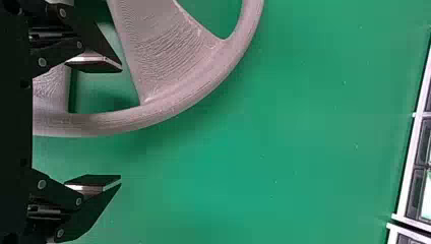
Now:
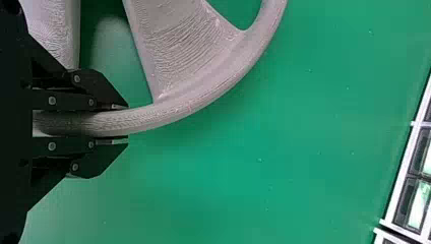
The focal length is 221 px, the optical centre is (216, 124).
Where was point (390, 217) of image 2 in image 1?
[402, 210]
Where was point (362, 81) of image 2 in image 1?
[357, 76]
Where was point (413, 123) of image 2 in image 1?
[414, 114]
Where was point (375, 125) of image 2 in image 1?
[376, 118]
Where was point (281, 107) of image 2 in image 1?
[278, 104]
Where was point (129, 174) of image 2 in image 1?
[134, 175]
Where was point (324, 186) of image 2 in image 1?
[330, 181]
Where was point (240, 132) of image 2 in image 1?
[240, 130]
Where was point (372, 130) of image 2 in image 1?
[373, 123]
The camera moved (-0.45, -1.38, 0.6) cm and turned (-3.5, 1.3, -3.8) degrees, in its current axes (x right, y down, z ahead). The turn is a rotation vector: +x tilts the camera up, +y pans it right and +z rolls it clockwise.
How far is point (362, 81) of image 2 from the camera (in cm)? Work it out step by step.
Match in image 1: (357, 76)
Lens distortion: small
With the camera's turn undone = (357, 76) rotated by (3.5, -1.3, 3.8) degrees = (355, 72)
Parallax in y = 72 - 81 = -9 px, too small to triangulate
Depth by eye: about 28.6 cm
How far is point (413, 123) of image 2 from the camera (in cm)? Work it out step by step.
Match in image 1: (414, 114)
Lens distortion: small
With the camera's turn undone = (414, 114) rotated by (3.5, -1.3, 3.8) degrees = (406, 114)
Parallax in y = 114 - 123 = -9 px, too small to triangulate
Depth by eye: about 33.4 cm
